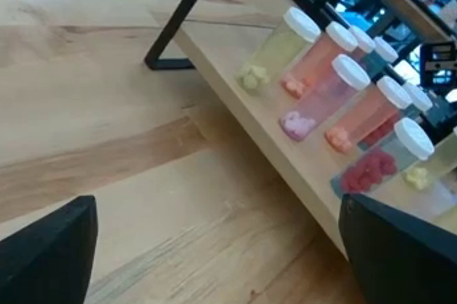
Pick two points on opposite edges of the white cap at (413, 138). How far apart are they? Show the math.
Actual size ≈ 2.5 cm
Endpoints: (398, 122), (429, 154)
Size in pixels = √((429 - 398)² + (154 - 122)²) = 45 px
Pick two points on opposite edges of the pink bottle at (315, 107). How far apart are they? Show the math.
Actual size ≈ 6.4 cm
Endpoints: (288, 135), (358, 65)
Size in pixels = √((358 - 288)² + (135 - 65)²) = 99 px
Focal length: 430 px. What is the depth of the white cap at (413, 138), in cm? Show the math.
Distance from the camera = focal length × actual size / size in pixels = 430 × 2.5 / 45 = 23.9 cm
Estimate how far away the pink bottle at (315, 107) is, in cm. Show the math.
Distance from the camera = focal length × actual size / size in pixels = 430 × 6.4 / 99 = 27.8 cm
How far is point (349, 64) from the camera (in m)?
0.273
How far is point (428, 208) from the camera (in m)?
0.355
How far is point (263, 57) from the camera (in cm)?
30.1
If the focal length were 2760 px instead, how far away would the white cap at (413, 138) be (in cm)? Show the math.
Distance from the camera = focal length × actual size / size in pixels = 2760 × 2.5 / 45 = 153.3 cm
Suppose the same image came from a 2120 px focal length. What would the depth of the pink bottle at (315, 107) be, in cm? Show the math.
Distance from the camera = focal length × actual size / size in pixels = 2120 × 6.4 / 99 = 137.1 cm
